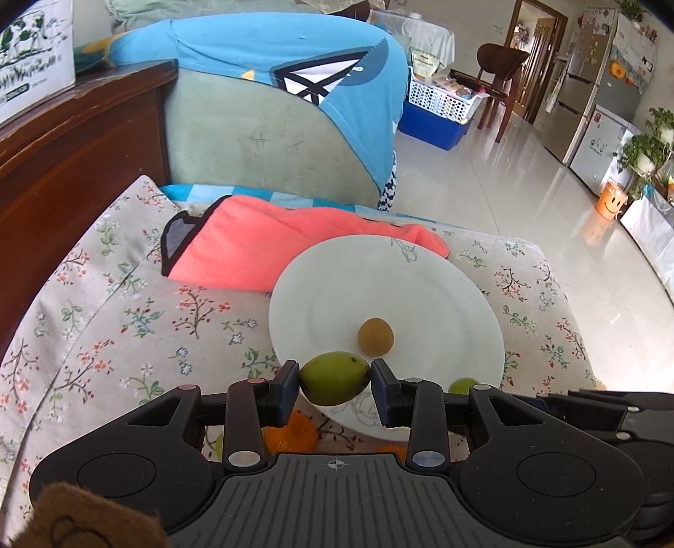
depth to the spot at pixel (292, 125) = 35 centimeters
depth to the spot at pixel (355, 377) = 13 centimeters
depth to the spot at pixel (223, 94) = 32 centimeters
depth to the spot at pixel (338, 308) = 27 centimeters
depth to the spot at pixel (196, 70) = 30 centimeters
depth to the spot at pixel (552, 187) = 170 centimeters
